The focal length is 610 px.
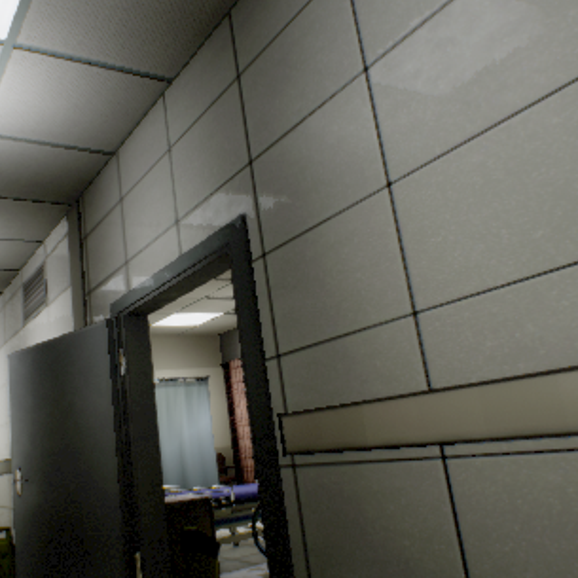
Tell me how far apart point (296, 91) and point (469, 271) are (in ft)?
4.04

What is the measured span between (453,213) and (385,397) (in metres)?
0.68

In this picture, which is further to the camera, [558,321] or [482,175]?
[482,175]

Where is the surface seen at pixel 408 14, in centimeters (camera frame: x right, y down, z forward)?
(41, -99, 226)

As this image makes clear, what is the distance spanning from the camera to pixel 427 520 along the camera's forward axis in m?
2.13

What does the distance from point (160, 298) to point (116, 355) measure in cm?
64

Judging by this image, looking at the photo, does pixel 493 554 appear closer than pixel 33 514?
Yes

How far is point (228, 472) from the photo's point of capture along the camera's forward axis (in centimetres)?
1202

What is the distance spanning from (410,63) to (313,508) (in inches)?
70.7

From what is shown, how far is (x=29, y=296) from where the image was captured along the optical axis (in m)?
6.39

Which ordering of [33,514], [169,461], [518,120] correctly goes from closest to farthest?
[518,120] → [33,514] → [169,461]

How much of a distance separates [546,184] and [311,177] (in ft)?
3.45

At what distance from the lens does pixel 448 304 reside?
2.09 metres

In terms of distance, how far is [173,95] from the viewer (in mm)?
3737

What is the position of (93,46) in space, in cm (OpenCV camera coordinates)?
(-109, -134, 325)

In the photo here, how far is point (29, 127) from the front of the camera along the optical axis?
391cm

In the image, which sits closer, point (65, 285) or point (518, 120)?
point (518, 120)

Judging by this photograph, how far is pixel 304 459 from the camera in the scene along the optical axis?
2642 mm

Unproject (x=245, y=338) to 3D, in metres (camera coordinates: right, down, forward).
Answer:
(-0.23, 0.25, 2.98)

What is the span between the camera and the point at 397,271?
2267 millimetres

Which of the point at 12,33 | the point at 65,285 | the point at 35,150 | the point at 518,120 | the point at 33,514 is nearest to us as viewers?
the point at 518,120

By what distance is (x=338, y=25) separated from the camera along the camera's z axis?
8.38 feet

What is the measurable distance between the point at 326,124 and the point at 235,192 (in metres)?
0.72
